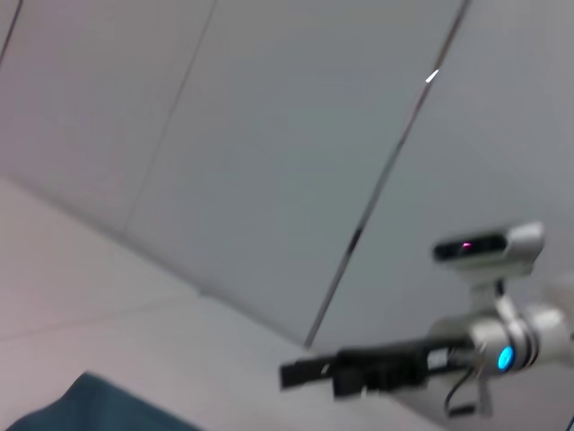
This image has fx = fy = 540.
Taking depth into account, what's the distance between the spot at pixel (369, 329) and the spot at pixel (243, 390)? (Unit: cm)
25.6 centimeters

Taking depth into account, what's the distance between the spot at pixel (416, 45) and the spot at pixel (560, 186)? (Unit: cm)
26.7 centimeters

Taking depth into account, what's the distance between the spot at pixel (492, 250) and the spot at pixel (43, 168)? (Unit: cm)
83.9 centimeters

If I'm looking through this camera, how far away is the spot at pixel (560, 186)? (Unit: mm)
703 millimeters

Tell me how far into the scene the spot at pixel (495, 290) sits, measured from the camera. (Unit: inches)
19.9 inches

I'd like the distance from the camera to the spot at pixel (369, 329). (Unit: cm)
80.5 centimeters

